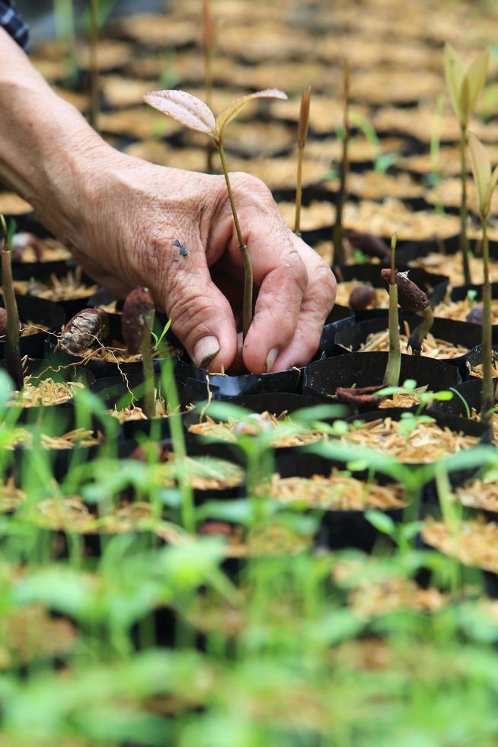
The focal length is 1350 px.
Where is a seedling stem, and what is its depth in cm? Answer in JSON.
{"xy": [486, 333], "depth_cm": 66.3}
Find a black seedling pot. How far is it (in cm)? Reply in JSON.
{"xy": [263, 406], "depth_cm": 69.5}
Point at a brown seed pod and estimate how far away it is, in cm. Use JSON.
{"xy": [137, 318], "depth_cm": 63.7}
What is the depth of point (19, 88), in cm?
81.6
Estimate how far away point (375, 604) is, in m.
0.559
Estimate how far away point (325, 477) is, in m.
0.641
